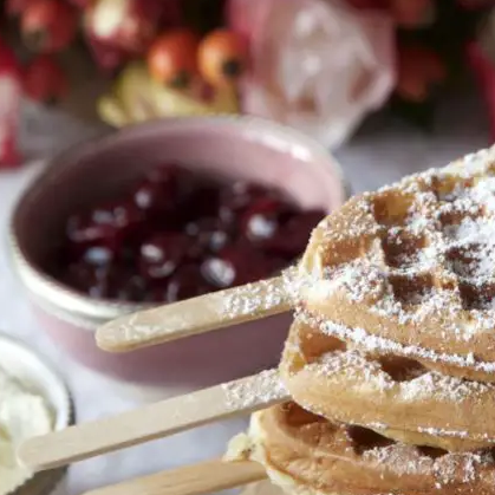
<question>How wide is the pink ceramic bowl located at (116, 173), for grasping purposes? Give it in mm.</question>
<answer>97</answer>
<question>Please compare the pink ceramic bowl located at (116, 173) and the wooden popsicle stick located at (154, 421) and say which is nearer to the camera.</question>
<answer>wooden popsicle stick</answer>
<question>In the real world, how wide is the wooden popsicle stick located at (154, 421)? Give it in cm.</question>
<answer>0.8</answer>
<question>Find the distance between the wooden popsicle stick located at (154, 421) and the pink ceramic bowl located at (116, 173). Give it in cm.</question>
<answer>18.1</answer>
